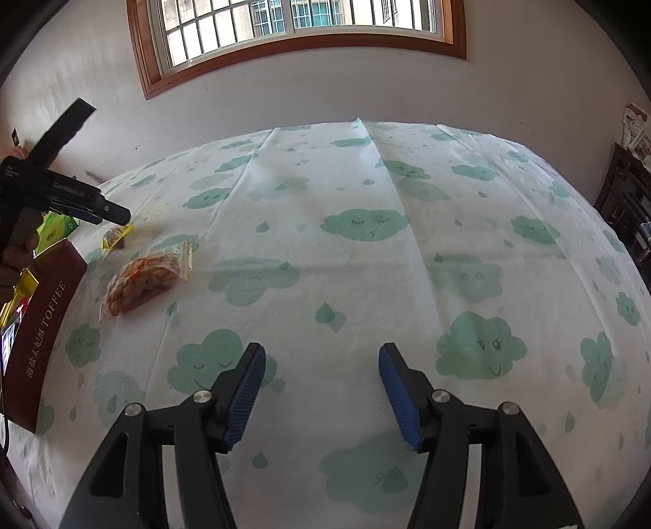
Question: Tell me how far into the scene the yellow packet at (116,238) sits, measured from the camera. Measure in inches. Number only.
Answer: 8.6

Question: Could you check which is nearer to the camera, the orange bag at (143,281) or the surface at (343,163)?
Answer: orange bag at (143,281)

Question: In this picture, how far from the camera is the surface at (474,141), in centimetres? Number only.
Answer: 34.5

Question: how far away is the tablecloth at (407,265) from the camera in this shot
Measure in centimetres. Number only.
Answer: 16.5

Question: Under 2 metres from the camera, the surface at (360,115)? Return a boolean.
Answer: True

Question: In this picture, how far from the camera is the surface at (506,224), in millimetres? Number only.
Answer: 187

